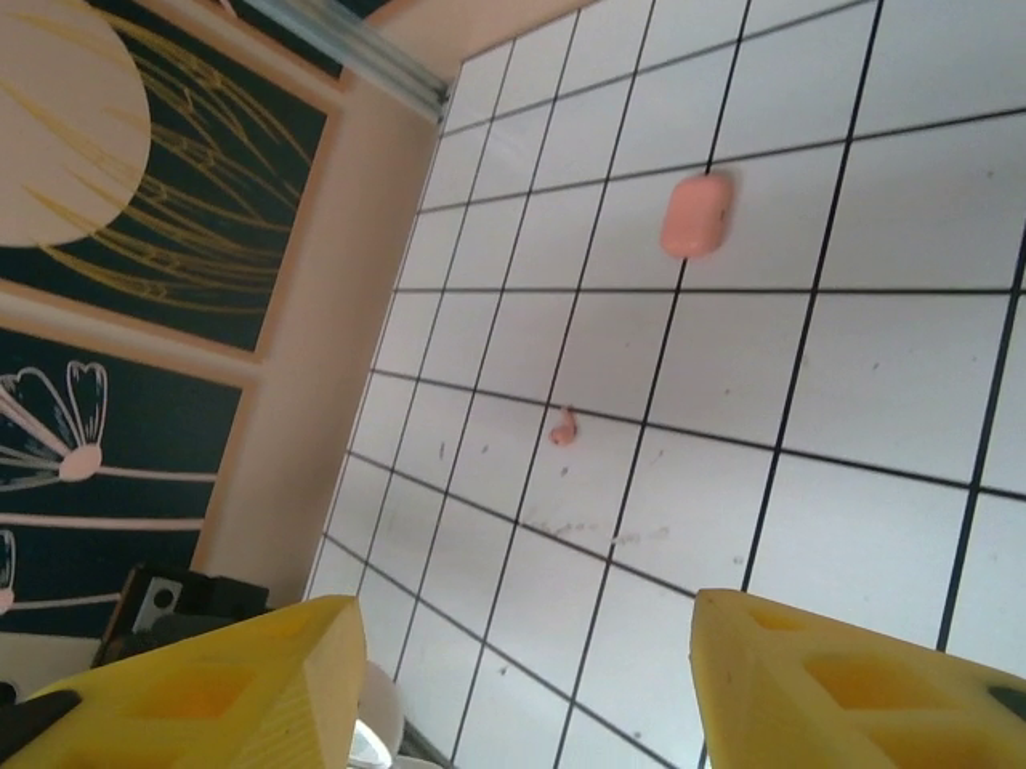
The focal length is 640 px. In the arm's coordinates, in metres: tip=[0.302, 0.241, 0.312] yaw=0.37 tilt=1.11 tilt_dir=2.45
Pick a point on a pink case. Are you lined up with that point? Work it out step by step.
Pink case: pixel (699, 201)
Spot straight below the gripper: (991, 659)
Gap right in the image ≈ -0.083 m
Gap up in the image ≈ 0.300 m
Image right, in the arm's axes = (cos(yaw), sin(yaw)) = (cos(0.37), sin(0.37)) = (0.932, 0.362)
Image up, in the arm's axes = (-sin(yaw), cos(yaw)) = (-0.362, 0.932)
Move = gap right · image right + gap up · image up = -0.083 · (0.932, 0.362) + 0.300 · (-0.362, 0.932) = (-0.186, 0.250) m
Target = tip + move = (0.302, 0.241) + (-0.186, 0.250) = (0.116, 0.491) m
Distance to move = √((-0.186)² + 0.250²) = 0.312 m
Lined up (within 0.02 m)? 0.312 ≥ 0.02, so no
